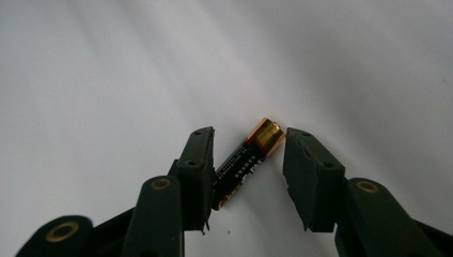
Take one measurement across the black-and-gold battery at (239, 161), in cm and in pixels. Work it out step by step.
Physical span: about 1.2 cm
Opposite edges: (232, 154), (251, 172)
Span in pixels = sqrt((251 - 232)^2 + (172 - 154)^2) = 26 px
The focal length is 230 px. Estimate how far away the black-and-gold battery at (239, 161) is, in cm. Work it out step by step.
Depth = focal length * physical span / span in pixels = 230 * 1.2 / 26 = 10.6 cm
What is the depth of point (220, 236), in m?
0.12
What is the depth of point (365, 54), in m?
0.12
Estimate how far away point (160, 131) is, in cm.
13.4
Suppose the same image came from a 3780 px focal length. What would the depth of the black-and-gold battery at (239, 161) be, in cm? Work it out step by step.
Depth = focal length * physical span / span in pixels = 3780 * 1.2 / 26 = 174.5 cm
